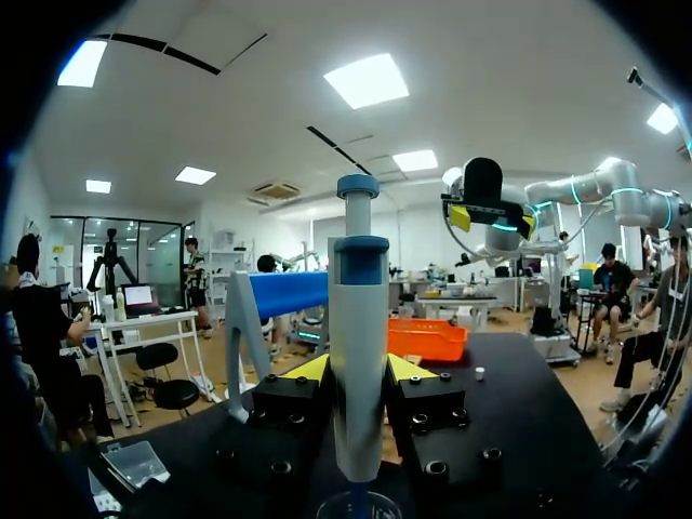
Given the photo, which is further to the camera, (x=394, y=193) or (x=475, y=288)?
(x=394, y=193)

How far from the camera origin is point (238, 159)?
267.4 centimetres

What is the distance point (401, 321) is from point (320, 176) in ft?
11.612

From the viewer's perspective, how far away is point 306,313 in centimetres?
318.5

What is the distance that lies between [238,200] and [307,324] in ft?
10.999

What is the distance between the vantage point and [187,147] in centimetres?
202.2

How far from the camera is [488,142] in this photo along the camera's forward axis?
234.6cm

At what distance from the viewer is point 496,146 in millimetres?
2410

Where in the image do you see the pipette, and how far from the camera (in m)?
(357, 314), 0.091 m

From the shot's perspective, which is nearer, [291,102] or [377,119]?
[291,102]

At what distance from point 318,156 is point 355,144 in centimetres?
59.0

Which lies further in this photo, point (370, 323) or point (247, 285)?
point (247, 285)

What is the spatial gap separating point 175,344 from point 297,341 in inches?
74.60

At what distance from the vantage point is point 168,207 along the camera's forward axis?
12.581ft

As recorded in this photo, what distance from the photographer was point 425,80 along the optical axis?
144.4 centimetres

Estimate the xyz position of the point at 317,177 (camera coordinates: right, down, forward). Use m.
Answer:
(-0.689, -1.626, 3.750)

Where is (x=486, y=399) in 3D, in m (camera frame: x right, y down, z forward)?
(0.264, 0.263, 0.361)

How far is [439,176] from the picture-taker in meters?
3.682
